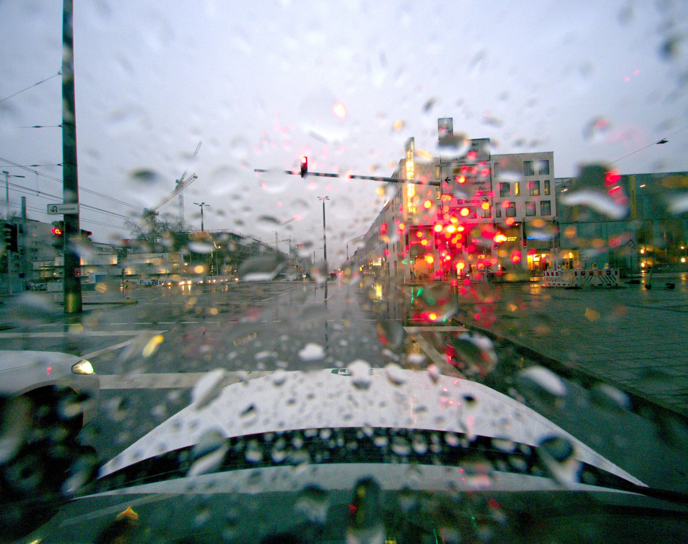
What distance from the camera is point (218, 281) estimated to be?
1950 inches

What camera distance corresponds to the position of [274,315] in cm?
883

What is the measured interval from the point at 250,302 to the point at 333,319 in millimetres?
6548

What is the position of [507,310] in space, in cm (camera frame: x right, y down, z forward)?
(536, 133, 872)

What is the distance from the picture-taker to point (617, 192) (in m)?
47.1

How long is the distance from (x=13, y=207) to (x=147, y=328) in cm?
804

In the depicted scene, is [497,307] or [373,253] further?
[373,253]

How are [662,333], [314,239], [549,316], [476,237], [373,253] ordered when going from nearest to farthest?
[662,333]
[549,316]
[314,239]
[476,237]
[373,253]

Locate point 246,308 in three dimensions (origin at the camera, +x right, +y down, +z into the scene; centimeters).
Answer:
(-420, 155, 1058)

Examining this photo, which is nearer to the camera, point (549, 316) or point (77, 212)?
point (549, 316)

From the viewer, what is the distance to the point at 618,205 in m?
47.2

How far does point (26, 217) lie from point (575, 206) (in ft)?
217

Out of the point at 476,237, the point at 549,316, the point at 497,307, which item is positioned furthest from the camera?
the point at 476,237

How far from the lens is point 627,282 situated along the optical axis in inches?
557

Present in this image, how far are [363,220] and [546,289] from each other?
44.1 metres

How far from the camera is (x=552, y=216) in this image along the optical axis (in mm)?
44286

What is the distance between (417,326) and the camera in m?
6.95

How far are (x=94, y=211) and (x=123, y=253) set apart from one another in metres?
48.8

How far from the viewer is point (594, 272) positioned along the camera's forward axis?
1476 centimetres

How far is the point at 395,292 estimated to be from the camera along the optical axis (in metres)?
56.1

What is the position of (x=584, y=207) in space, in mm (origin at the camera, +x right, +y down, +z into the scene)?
(43228, -11432, 47304)

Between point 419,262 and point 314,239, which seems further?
point 419,262

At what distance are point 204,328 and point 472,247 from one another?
49268 millimetres
